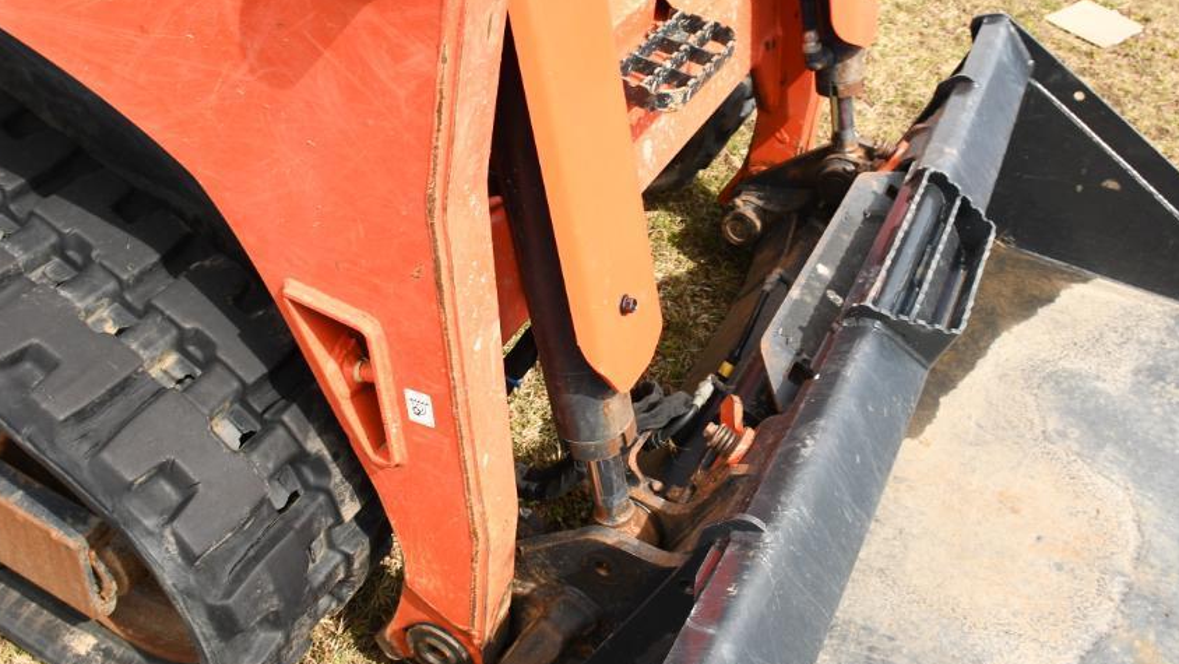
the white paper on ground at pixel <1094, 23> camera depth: 178 inches
